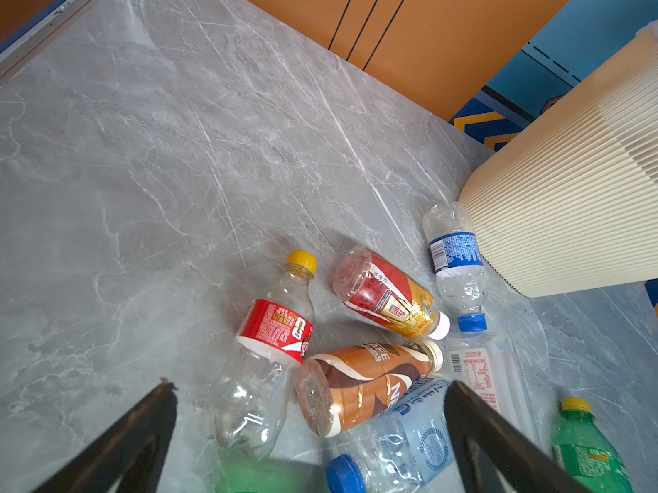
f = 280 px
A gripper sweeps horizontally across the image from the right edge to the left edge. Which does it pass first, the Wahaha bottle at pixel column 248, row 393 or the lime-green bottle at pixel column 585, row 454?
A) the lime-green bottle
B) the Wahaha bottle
A
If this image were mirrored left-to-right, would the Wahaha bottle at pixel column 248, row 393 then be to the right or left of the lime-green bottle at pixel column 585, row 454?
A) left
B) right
B
